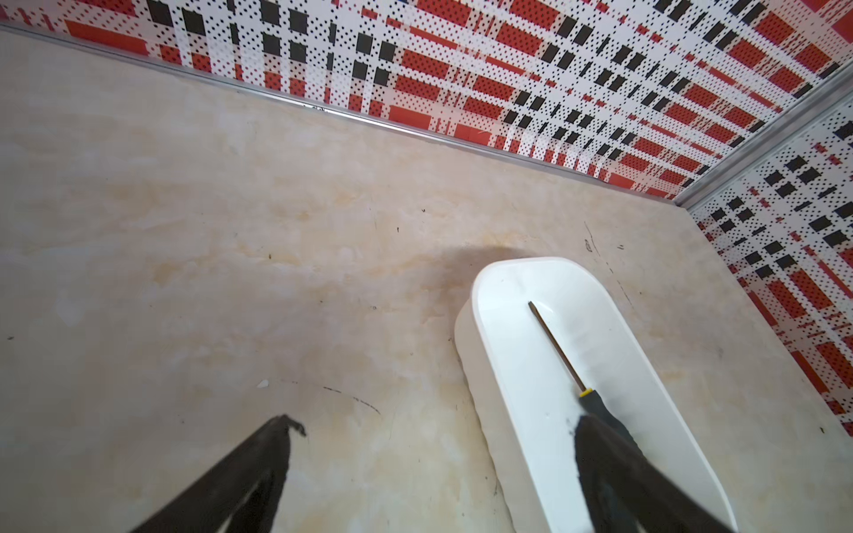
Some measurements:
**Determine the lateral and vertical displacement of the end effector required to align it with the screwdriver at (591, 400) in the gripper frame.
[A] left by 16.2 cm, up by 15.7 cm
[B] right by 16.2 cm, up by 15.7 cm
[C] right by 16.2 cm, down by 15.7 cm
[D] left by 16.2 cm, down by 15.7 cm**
[C]

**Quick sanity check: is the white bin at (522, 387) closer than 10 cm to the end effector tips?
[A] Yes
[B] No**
[B]

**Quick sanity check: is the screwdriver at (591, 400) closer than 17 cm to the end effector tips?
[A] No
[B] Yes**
[A]

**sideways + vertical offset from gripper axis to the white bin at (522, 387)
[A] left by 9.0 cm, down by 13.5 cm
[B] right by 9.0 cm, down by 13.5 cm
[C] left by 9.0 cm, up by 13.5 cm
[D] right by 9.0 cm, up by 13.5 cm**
[B]

